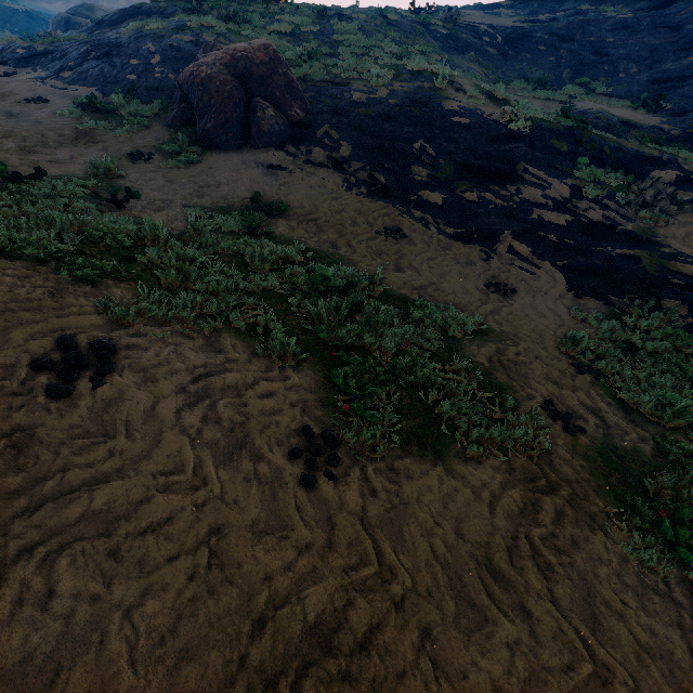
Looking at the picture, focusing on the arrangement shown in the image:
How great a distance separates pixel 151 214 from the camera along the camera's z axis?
21.0 ft

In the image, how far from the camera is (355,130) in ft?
35.6

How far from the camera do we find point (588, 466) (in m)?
3.60

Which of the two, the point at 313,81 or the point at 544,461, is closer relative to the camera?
the point at 544,461

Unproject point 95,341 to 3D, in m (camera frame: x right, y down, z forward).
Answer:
(-2.20, -0.04, 3.04)

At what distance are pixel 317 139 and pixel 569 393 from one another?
393 inches

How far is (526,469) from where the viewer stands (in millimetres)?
3354

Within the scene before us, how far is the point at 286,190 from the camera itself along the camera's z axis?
8.85 meters

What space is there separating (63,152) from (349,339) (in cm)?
919

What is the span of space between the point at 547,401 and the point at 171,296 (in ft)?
15.7

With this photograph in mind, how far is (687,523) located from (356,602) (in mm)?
2992

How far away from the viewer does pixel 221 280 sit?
4805 millimetres

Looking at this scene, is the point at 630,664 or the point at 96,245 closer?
the point at 630,664

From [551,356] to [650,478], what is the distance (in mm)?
2298

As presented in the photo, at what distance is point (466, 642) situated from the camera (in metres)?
2.07

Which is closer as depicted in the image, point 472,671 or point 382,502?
point 472,671

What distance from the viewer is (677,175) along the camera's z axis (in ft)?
32.6

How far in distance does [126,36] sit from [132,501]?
2051cm

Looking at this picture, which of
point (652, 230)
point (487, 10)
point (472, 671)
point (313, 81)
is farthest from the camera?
point (487, 10)

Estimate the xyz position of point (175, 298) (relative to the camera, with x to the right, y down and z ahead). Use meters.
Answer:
(-1.91, -0.54, 3.87)

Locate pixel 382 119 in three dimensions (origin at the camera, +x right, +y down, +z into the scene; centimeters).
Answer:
(115, -722, 1103)

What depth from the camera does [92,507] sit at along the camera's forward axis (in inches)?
79.7

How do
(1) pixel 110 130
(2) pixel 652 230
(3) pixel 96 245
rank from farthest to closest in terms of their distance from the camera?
(1) pixel 110 130, (2) pixel 652 230, (3) pixel 96 245
